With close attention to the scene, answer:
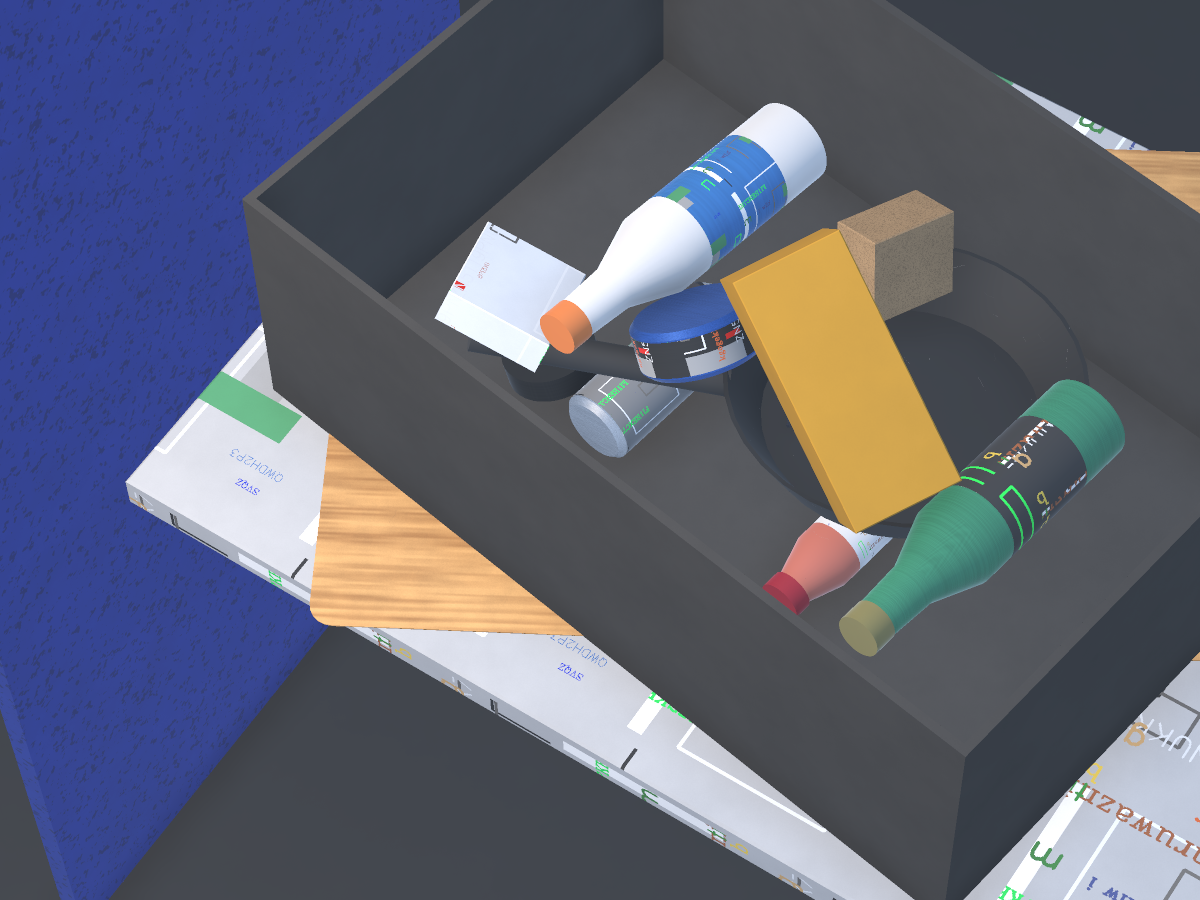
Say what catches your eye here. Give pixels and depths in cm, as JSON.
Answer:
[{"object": "box", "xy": [507, 295], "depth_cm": 239.4}, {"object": "can", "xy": [690, 336], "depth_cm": 234.6}]

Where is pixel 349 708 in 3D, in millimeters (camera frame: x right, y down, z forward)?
(-233, 240, 3444)

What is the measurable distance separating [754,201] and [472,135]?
0.773 feet

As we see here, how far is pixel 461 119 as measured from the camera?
252.5cm

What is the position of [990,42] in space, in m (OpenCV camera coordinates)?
(0.406, -0.424, 3.858)

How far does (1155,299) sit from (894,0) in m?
1.491

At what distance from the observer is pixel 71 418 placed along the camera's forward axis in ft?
9.254

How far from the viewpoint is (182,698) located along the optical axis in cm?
326.9

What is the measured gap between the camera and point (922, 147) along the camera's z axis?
2.531m

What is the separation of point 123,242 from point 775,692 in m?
0.728

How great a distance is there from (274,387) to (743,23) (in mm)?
414

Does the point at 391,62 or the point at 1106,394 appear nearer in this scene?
the point at 1106,394

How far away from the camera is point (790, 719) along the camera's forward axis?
7.529 ft

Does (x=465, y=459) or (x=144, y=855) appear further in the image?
(x=144, y=855)

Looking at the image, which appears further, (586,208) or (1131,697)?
(586,208)

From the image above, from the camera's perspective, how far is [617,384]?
2.490m

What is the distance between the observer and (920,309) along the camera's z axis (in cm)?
250.9

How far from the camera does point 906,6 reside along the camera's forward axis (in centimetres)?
388.6
